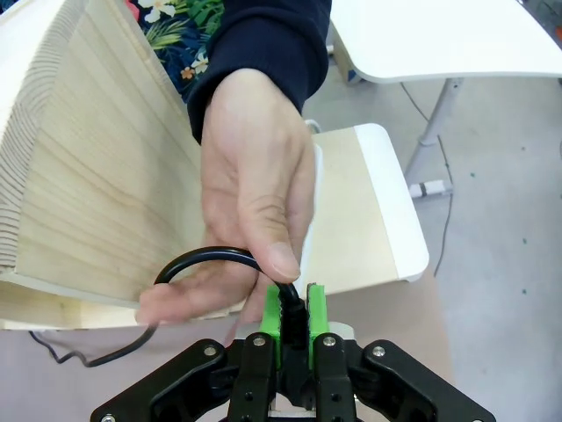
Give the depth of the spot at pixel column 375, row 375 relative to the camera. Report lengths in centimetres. Around 9.1 cm.
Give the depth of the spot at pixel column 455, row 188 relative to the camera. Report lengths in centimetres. Around 131.7 cm.
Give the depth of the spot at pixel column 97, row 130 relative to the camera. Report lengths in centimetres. Around 14.3 cm.
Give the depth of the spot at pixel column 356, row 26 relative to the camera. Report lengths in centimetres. Around 55.8 cm.
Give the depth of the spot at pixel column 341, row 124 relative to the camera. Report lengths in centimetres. Around 152.9 cm.
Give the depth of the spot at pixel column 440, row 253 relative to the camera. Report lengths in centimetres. Around 123.2 cm.
